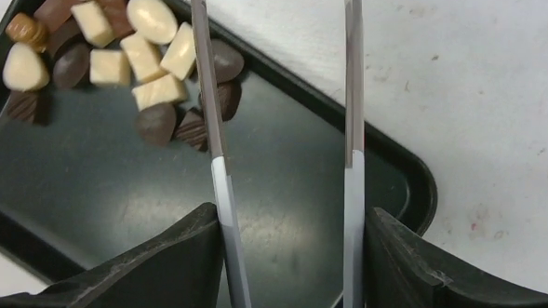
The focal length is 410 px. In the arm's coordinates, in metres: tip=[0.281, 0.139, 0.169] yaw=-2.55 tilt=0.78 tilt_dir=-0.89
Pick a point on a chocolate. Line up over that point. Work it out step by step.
Chocolate: pixel (157, 118)
Where the gripper would land: (312, 168)
Gap right in the picture ≈ -0.112 m
Gap up in the picture ≈ 0.037 m
Picture right, in the arm's axes = (cos(yaw), sin(yaw)) = (cos(-2.55), sin(-2.55)) = (-0.830, -0.558)
Picture up, in the arm's axes = (-sin(yaw), cos(yaw)) = (0.558, -0.830)
Move = gap right × picture right + gap up × picture up = -0.112 × (-0.830, -0.558) + 0.037 × (0.558, -0.830) = (0.114, 0.032) m
Target = tip + move = (0.281, 0.139) + (0.114, 0.032) = (0.395, 0.171) m
Distance to move = √(0.114² + 0.032²) = 0.118 m
Lined up before the move (within 0.02 m)? 0.118 ≥ 0.02, so no
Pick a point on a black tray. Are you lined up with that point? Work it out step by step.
Black tray: pixel (61, 190)
Where the gripper would land: (312, 168)
Gap right in the picture ≈ -0.204 m
Gap up in the picture ≈ -0.020 m
Picture right, in the arm's axes = (cos(yaw), sin(yaw)) = (cos(-2.55), sin(-2.55)) = (-0.830, -0.558)
Picture up, in the arm's axes = (-sin(yaw), cos(yaw)) = (0.558, -0.830)
Move = gap right × picture right + gap up × picture up = -0.204 × (-0.830, -0.558) + (-0.020) × (0.558, -0.830) = (0.158, 0.130) m
Target = tip + move = (0.281, 0.139) + (0.158, 0.130) = (0.439, 0.269) m
Distance to move = √(0.158² + 0.130²) = 0.205 m
Lined up (within 0.02 m)? 0.205 ≥ 0.02, so no
